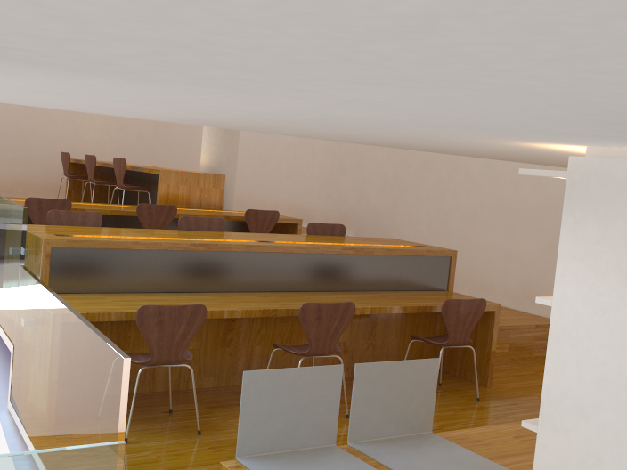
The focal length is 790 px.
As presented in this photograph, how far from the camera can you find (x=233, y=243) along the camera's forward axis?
5056 millimetres

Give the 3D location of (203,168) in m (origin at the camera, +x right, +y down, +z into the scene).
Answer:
(-1.26, -0.76, 8.99)

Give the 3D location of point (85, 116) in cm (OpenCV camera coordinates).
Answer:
(-328, -172, 1119)

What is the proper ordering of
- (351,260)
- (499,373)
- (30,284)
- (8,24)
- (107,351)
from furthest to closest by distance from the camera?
1. (499,373)
2. (351,260)
3. (30,284)
4. (107,351)
5. (8,24)

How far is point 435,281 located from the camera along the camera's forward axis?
6.07 metres

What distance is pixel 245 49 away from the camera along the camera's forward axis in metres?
0.83

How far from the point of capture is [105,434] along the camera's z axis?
106 inches

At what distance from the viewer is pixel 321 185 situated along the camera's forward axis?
1009cm

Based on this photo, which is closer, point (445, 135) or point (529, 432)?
point (445, 135)

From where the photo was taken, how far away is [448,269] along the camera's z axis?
613 centimetres

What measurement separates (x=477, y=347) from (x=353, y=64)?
16.9 feet

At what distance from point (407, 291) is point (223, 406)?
1.83 metres

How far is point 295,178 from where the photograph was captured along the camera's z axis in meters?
10.6

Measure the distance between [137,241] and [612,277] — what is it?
324cm

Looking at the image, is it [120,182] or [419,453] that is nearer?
[419,453]

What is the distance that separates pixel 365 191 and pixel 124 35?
28.2 ft

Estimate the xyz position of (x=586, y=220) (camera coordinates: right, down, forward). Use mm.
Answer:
(665, -37, 1975)

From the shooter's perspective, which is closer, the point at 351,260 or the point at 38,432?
the point at 38,432

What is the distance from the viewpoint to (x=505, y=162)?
7623 mm

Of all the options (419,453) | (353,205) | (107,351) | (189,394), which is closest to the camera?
(107,351)

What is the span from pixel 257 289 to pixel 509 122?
3806 millimetres

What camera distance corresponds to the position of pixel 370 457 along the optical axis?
3.11 metres

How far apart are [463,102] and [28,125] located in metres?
10.5
